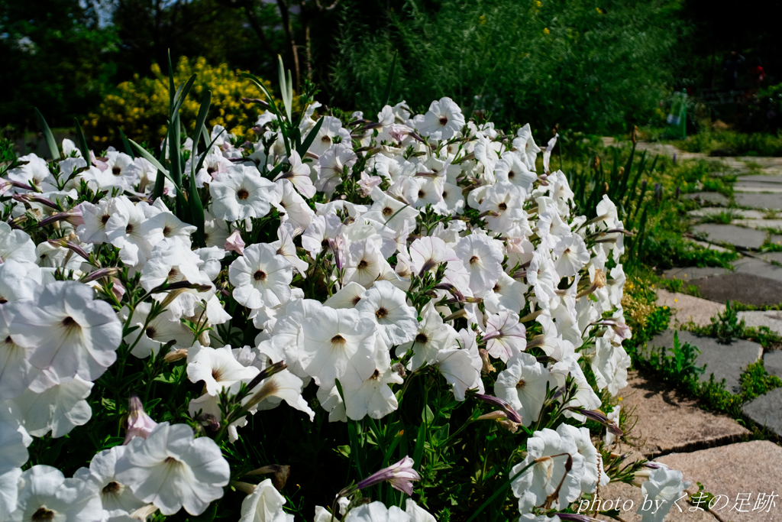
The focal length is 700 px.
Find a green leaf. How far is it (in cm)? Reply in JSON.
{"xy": [285, 88], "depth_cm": 96.9}
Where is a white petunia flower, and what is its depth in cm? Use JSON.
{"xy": [173, 469], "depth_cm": 52.7}
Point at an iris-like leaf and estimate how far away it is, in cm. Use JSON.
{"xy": [46, 134], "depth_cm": 92.8}
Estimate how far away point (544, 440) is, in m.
0.64
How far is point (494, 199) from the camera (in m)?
0.84
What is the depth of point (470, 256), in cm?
74.9
